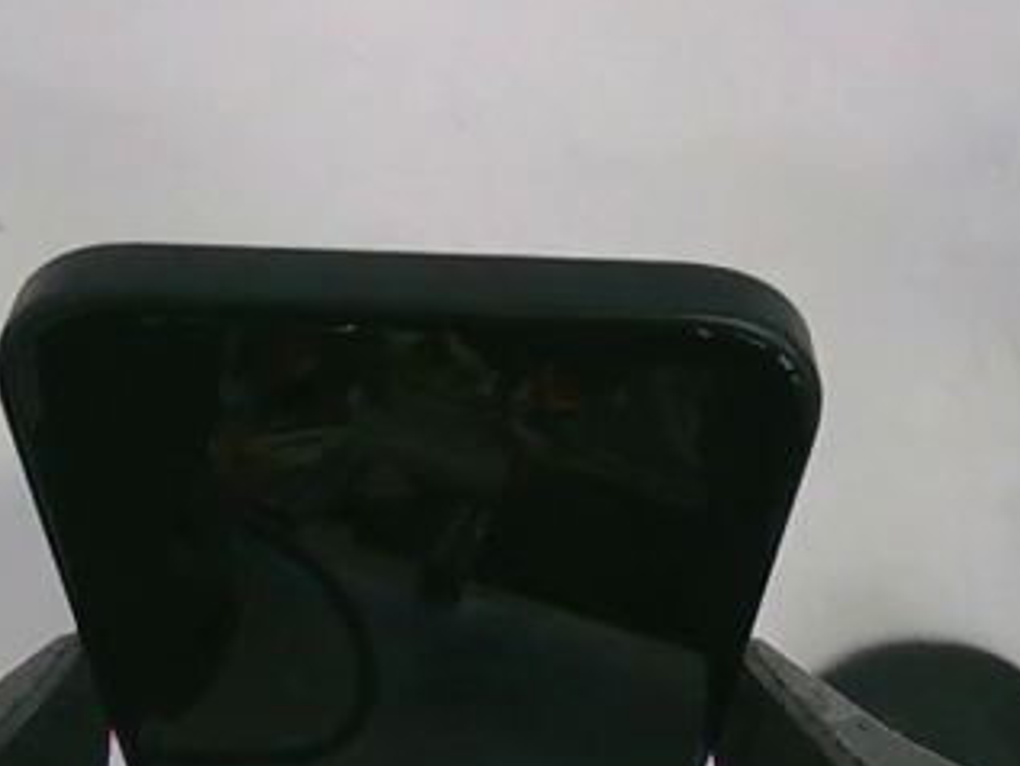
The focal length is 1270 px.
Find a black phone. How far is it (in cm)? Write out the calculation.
Pixel: (407, 587)
Endpoints: (75, 611), (747, 636)
Span in the image = √((747 − 75)² + (636 − 611)²) = 672 px
Real span ≈ 6.8 cm
Distance = focal length × real span / span in the image = 1270 × 6.8 / 672 = 12.9 cm
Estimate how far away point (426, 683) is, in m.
0.135
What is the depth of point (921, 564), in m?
0.392
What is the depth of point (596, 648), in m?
0.130
